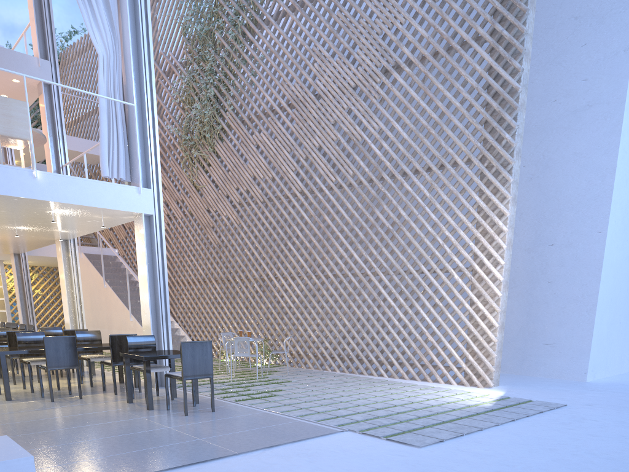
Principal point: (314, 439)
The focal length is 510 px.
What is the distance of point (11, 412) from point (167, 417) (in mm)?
945

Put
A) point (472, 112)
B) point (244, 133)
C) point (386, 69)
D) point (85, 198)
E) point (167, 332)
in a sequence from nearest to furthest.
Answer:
point (85, 198) < point (167, 332) < point (386, 69) < point (472, 112) < point (244, 133)

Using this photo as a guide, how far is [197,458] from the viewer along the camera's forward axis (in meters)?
2.06

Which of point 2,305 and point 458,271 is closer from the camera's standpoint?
point 458,271

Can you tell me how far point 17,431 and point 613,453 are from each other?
110 inches

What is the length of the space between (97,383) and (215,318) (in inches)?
92.4

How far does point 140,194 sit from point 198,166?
2.62 meters

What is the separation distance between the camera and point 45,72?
451 centimetres

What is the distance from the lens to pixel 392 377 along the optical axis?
15.0ft

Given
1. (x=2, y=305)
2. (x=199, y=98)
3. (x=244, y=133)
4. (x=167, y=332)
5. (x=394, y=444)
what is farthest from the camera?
(x=2, y=305)

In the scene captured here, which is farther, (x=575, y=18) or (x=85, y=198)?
(x=575, y=18)

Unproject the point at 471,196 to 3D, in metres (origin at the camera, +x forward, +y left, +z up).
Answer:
(3.82, -1.19, 1.83)

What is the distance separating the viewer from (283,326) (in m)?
5.28

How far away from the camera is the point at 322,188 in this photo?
4.63 meters

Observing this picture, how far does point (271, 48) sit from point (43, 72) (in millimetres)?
2060

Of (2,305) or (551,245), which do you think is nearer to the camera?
(551,245)

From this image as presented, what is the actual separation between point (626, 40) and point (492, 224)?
1.68 meters

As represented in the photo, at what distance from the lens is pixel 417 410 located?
3090 millimetres

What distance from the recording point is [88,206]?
3.28 m

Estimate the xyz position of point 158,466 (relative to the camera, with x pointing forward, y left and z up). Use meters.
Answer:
(1.95, 0.60, -0.10)

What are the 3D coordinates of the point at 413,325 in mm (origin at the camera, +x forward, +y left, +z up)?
(5588, -1097, 1259)

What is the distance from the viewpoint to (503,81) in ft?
11.6

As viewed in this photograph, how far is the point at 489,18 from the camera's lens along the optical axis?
11.3ft
